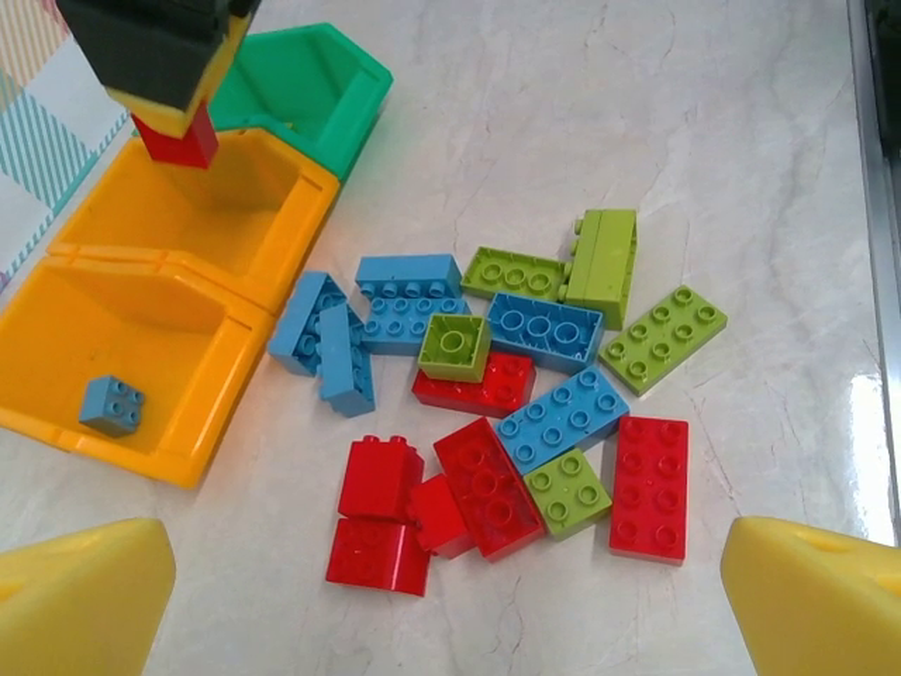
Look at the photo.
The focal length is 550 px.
How wide is the small green brick seen at <683, 320>, for grasping purposes?
A: 0.018 metres B: 0.010 metres C: 0.063 metres D: 0.033 metres
D: 0.033 metres
Estimate the actual length of the small green brick seen at <683, 320>.
A: 0.062 metres B: 0.103 metres
A: 0.062 metres
For the log: distance between the small green brick seen at <683, 320> and the blue lego brick seen at <555, 334>?
A: 0.069 metres B: 0.147 metres
A: 0.069 metres
